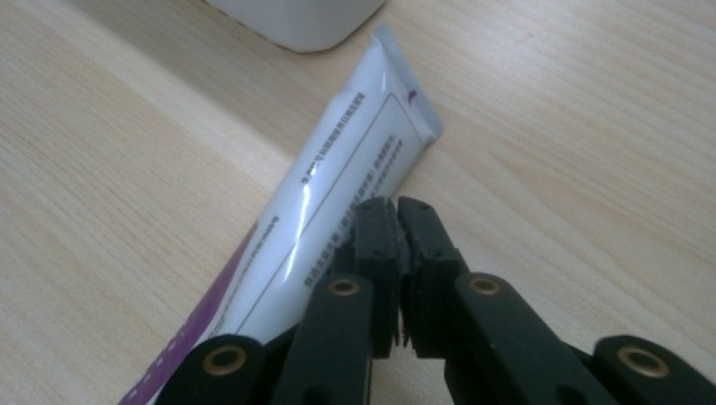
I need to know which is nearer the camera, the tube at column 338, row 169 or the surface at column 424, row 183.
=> tube at column 338, row 169
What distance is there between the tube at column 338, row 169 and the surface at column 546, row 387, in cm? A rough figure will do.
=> 7
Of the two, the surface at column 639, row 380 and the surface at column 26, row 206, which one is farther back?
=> surface at column 26, row 206
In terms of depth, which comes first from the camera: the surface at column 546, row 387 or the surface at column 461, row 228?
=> surface at column 546, row 387
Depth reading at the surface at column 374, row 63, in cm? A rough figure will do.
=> 12
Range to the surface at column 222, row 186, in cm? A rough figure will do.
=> 13
